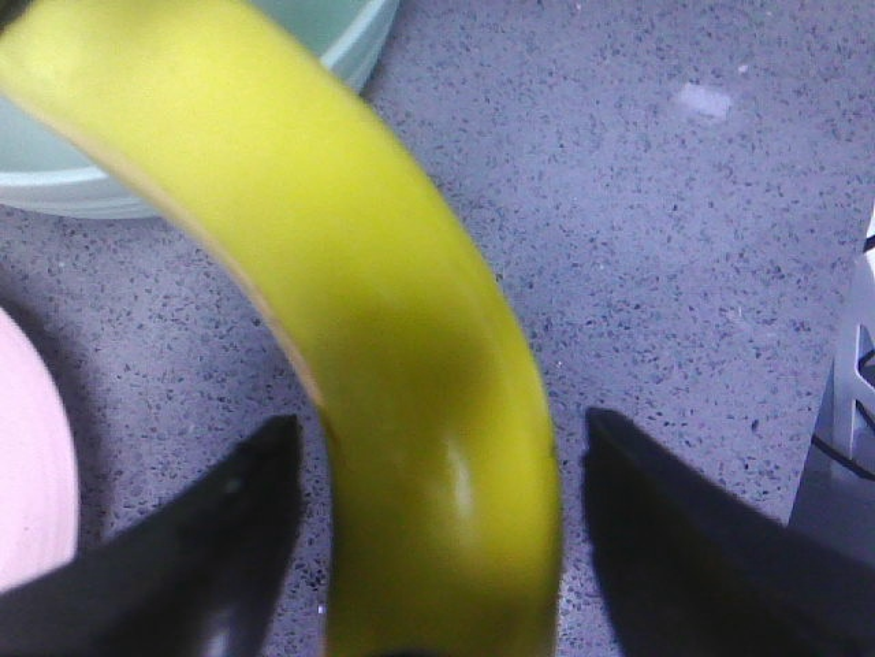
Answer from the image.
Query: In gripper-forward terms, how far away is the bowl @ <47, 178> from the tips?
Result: It's 73 mm.
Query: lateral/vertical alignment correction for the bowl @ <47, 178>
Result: Adjust 96 mm to the left and 41 mm up.
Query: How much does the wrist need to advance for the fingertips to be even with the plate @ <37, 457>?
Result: I'd say 91 mm.
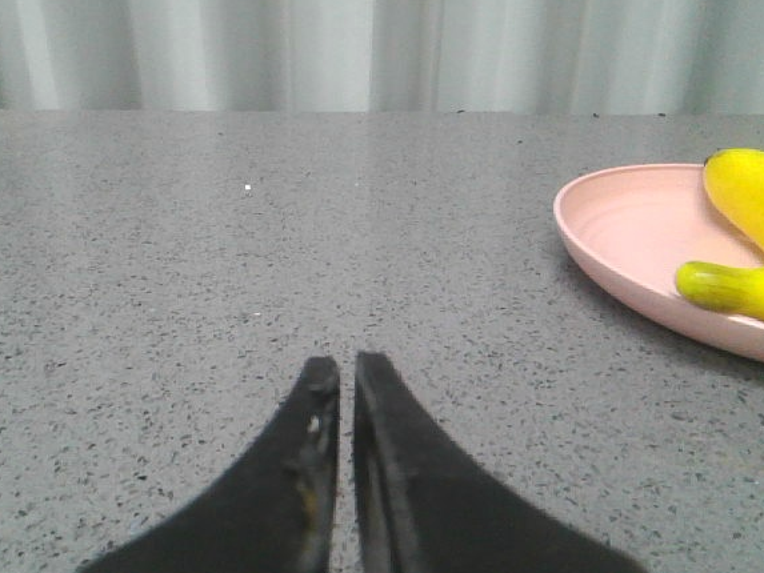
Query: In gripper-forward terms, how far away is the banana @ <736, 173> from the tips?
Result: It's 248 mm.
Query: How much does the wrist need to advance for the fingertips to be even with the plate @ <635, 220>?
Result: I'd say 260 mm.
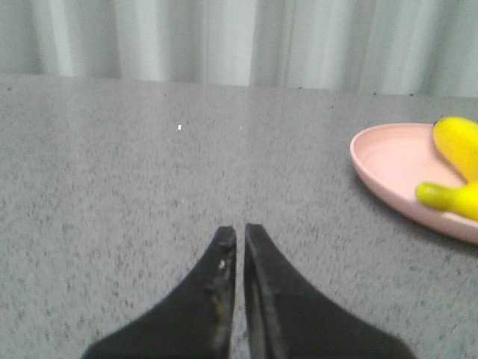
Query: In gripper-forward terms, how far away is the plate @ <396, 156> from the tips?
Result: It's 260 mm.
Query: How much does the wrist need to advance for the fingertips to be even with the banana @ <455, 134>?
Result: I'd say 246 mm.
